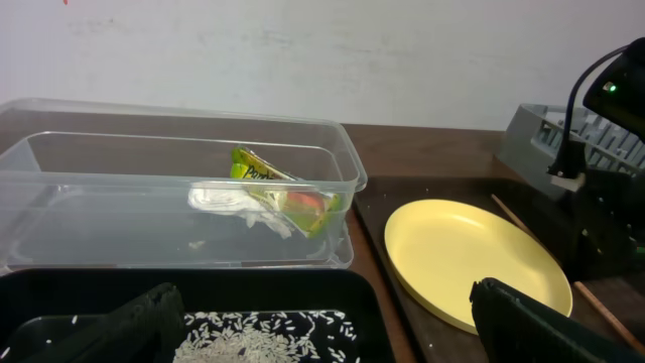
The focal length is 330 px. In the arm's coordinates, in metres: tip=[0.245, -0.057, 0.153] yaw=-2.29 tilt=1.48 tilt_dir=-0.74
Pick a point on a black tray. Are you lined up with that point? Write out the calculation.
Black tray: pixel (41, 292)
Where the gripper would land if lowered vertically: below the image
Error right in the image ≈ -0.180 m
Error up in the image ≈ 0.091 m
Image right, in the arm's axes = (cos(yaw), sin(yaw)) = (cos(-2.29), sin(-2.29)) = (-0.659, -0.752)
Image up, in the arm's axes = (-sin(yaw), cos(yaw)) = (0.752, -0.659)
Move = error right * image right + error up * image up = -0.180 * (-0.659, -0.752) + 0.091 * (0.752, -0.659) = (0.187, 0.075) m
New position = tip + move = (0.245, -0.057) + (0.187, 0.075) = (0.432, 0.018) m
Length of the move = sqrt(0.187^2 + 0.075^2) = 0.201 m
Lined up (within 0.02 m)? 0.201 >= 0.02, so no
